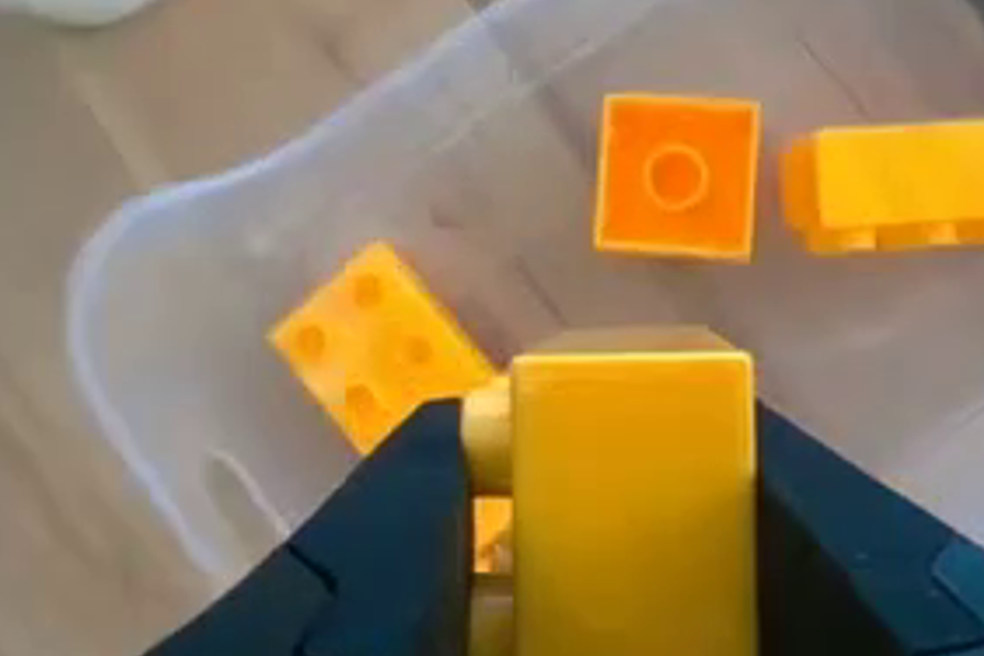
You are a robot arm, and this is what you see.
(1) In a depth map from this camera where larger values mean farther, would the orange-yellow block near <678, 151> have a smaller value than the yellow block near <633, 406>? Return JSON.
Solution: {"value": "no"}
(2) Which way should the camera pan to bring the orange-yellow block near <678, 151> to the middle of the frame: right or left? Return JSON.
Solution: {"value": "right"}
